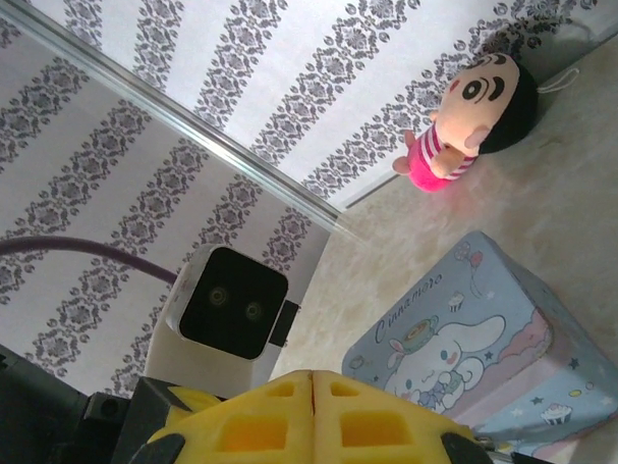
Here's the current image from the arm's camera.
### Which one is more distant from the lens: pixel <575, 151> or pixel <204, 355>?
pixel <575, 151>

### What's the range from the camera to the pale blue cartoon-rabbit box at <481, 338>?
24.3 cm

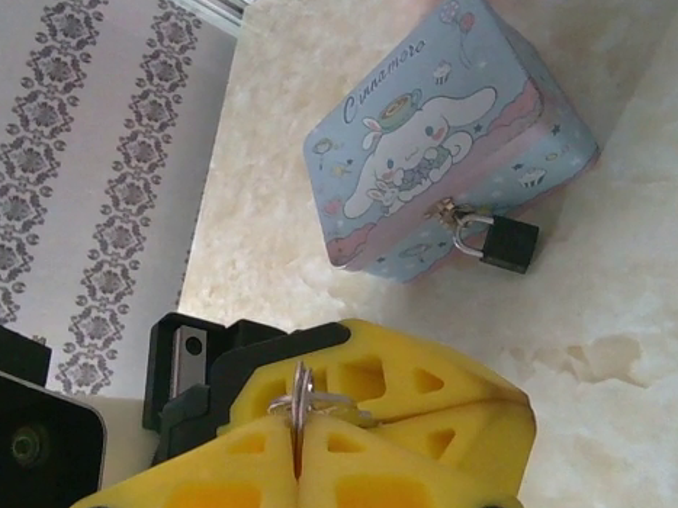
### Which one is more distant from the lens: the small black padlock at <507, 243> or pixel <273, 47>?
pixel <273, 47>

### What's the range from the camera to the pale blue box at <434, 145>?
35.8 cm

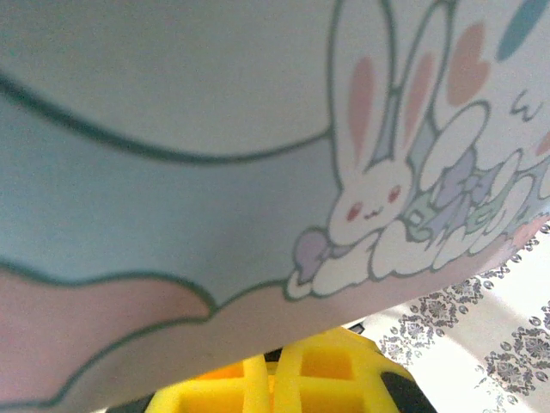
### Which one is more distant from the lens: pixel <401, 323> or pixel <548, 243>?
pixel <401, 323>

### What's the range from the camera to pixel <525, 353>?
51.2 cm

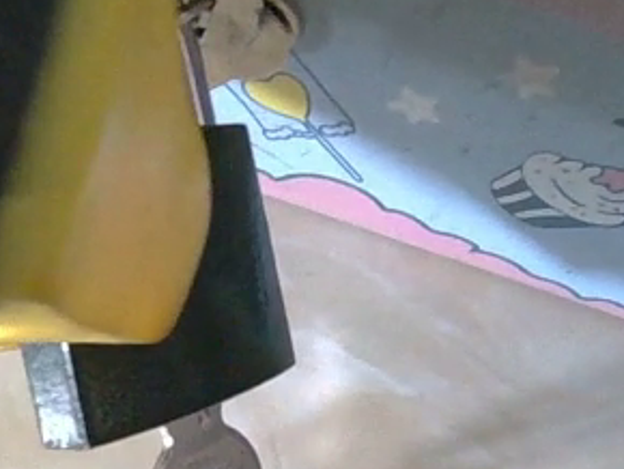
### Which one is more distant from the lens: pixel <556, 280> or the padlock at <201, 315>?
pixel <556, 280>

### What's the range from the camera to pixel <263, 267>?
8.4 cm

